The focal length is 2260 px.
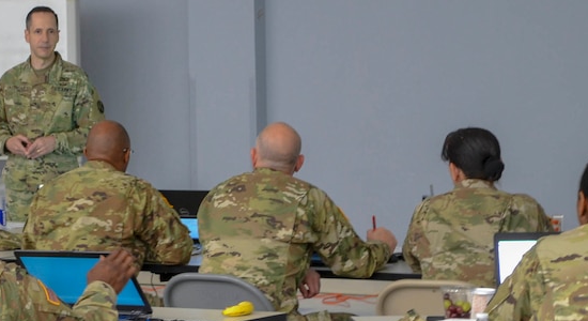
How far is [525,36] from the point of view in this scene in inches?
549

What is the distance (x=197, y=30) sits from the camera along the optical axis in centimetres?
1467

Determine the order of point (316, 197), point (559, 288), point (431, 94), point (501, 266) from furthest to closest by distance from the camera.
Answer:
point (431, 94), point (316, 197), point (501, 266), point (559, 288)

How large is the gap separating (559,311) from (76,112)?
8.71 m

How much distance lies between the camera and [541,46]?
13.9 m

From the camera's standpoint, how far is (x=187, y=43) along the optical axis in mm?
15037

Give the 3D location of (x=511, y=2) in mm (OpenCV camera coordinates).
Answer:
(1341, -972, 13956)

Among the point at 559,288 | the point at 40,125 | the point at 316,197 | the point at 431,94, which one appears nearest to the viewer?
the point at 559,288

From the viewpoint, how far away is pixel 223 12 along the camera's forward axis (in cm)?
1452

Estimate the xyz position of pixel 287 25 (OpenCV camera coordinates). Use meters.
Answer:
(-0.05, -0.88, 14.74)

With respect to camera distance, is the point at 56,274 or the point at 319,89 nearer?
the point at 56,274

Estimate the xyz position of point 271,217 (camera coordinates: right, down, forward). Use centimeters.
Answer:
(-8, 19, 768)

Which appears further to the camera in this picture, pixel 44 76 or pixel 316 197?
pixel 44 76

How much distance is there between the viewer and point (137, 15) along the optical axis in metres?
15.3

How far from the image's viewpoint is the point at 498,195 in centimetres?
787

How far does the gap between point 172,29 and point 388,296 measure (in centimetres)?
821

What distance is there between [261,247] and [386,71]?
22.5 feet

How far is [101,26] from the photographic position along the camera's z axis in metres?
15.3

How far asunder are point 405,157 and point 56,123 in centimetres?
320

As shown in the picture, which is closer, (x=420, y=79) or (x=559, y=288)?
(x=559, y=288)

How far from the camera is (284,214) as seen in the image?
7.67m

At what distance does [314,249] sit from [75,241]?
92 centimetres

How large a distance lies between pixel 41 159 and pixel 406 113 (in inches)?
129
